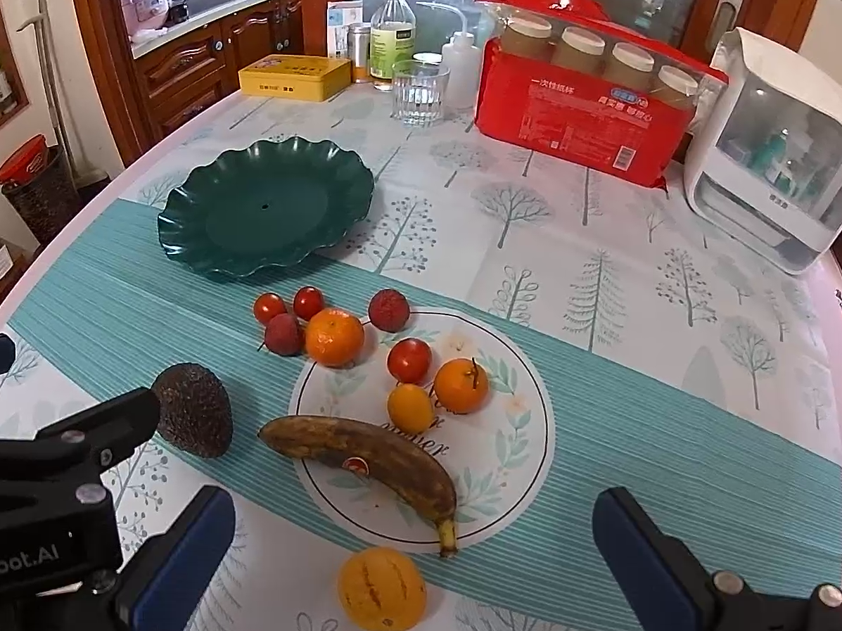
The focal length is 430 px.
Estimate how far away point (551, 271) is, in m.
0.412
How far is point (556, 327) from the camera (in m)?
0.376
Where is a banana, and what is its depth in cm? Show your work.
Location: (367, 450)
Opposite edges: (294, 415), (454, 516)
Size in the image = sqrt((454 - 294)**2 + (516 - 415)**2) = 189 px
Physical size ~ 12.7 cm
Distance = focal length * physical size / size in the image = 430 * 12.7 / 189 = 28.9 cm
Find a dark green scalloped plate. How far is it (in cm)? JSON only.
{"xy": [273, 202], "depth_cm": 43.6}
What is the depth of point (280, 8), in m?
1.368
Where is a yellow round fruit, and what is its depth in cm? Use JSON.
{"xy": [383, 593], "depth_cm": 20.9}
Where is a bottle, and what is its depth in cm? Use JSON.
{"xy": [394, 21], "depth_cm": 52.8}
